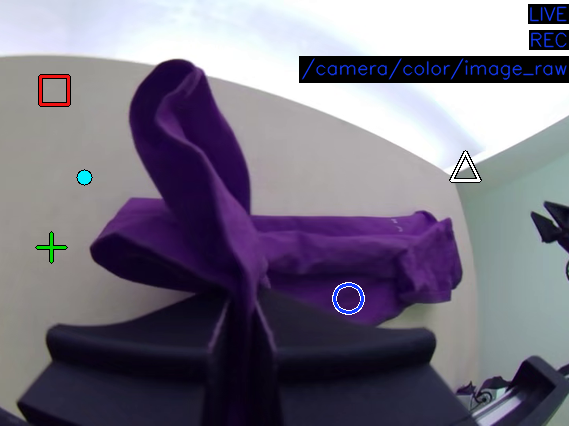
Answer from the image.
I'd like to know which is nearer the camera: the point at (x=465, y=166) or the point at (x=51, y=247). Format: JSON {"answer": "point at (x=51, y=247)"}
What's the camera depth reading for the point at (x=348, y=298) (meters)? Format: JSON {"answer_m": 0.329}
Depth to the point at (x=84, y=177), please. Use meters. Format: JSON {"answer_m": 0.199}
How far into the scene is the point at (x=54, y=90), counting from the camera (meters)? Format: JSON {"answer_m": 0.196}
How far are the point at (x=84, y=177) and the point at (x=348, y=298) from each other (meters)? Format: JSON {"answer_m": 0.327}
